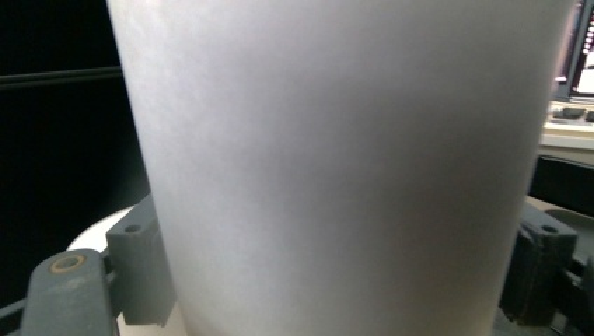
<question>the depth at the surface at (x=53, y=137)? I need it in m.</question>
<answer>1.048 metres</answer>
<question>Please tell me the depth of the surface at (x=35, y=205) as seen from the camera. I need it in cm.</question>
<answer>103.7 centimetres</answer>
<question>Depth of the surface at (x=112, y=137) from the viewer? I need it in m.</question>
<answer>1.197 metres</answer>
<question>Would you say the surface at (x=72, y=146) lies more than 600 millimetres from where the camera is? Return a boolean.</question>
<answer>true</answer>
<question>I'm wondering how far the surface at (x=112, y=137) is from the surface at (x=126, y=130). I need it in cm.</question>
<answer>6.2 centimetres</answer>
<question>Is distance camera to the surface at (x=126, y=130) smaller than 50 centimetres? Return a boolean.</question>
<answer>false</answer>
